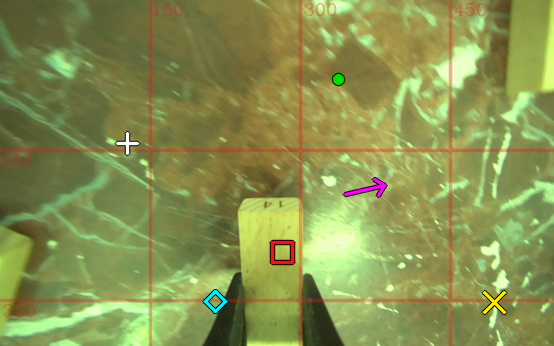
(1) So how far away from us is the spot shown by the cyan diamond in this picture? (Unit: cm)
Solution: 11.3
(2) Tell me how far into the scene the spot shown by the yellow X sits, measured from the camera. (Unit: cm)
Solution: 12.6
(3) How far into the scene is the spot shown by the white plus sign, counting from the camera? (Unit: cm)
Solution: 9.3
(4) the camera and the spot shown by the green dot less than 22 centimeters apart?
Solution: yep
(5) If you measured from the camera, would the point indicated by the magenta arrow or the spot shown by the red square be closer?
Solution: spot shown by the red square
